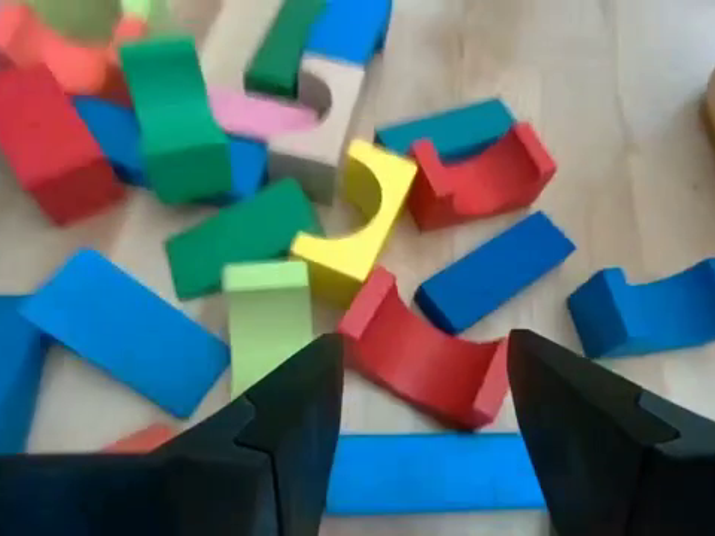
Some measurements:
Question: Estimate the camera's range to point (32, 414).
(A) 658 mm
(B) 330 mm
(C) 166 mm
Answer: C

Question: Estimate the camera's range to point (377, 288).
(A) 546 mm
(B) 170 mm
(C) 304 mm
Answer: B

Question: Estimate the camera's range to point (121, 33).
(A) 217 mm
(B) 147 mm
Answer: A

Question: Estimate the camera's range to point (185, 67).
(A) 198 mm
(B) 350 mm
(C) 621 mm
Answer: A

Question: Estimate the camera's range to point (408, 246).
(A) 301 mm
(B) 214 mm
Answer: B

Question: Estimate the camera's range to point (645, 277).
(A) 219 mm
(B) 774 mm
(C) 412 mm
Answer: A

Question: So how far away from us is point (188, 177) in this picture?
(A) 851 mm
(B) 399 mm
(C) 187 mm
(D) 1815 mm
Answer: C

